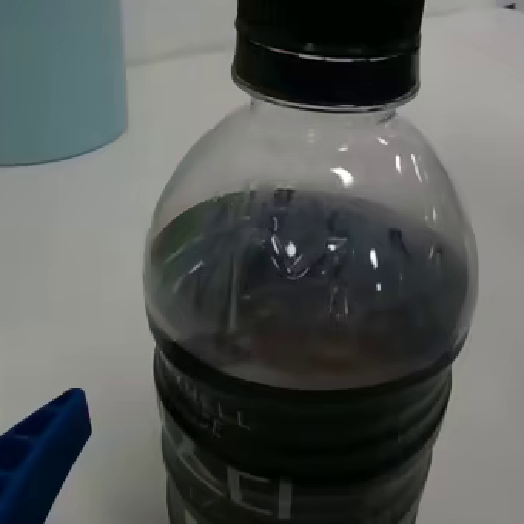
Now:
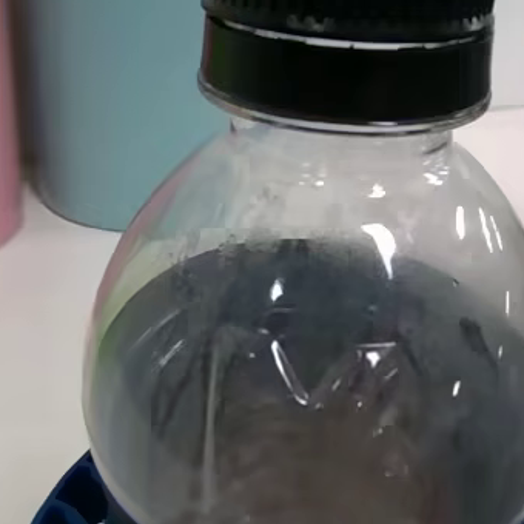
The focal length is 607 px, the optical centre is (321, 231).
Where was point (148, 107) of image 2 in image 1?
[5, 25]
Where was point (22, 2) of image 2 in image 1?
out of view
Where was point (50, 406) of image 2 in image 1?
out of view
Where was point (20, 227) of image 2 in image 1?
out of view
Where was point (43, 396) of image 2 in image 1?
out of view
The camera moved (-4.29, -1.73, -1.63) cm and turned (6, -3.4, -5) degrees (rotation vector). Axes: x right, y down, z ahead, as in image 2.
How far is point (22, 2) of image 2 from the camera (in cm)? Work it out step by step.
In image 1: out of view, so can't triangulate
Estimated depth ≈ 37.7 cm
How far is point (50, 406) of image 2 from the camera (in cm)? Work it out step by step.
In image 1: out of view, so can't triangulate
Estimated depth ≈ 27.5 cm
